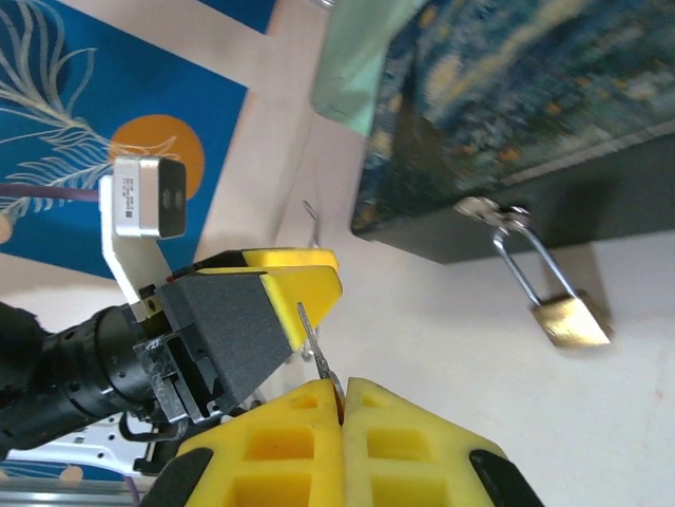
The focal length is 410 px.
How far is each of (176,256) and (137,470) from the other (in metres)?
0.412

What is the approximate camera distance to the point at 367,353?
39.4 centimetres

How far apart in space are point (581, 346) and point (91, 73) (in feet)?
2.615

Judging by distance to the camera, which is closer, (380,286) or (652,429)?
(652,429)

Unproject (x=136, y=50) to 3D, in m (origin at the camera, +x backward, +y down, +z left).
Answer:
(-0.712, -0.350, 0.344)

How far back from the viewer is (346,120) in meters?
0.472

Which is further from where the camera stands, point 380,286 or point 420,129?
point 380,286

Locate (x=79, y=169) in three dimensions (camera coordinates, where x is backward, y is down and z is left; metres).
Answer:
(-0.692, -0.139, 0.430)

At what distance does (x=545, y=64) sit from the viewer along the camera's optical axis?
0.579 ft

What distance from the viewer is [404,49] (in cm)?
31.2

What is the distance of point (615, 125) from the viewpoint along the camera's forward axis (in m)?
0.139

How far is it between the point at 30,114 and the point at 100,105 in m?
0.104

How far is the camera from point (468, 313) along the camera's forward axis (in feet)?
0.964

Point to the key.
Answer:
[314,343]

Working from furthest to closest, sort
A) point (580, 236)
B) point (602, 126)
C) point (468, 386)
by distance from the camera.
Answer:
point (468, 386)
point (580, 236)
point (602, 126)

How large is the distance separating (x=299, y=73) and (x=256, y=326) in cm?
77.2

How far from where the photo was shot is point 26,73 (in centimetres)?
65.2

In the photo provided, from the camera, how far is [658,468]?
172 millimetres
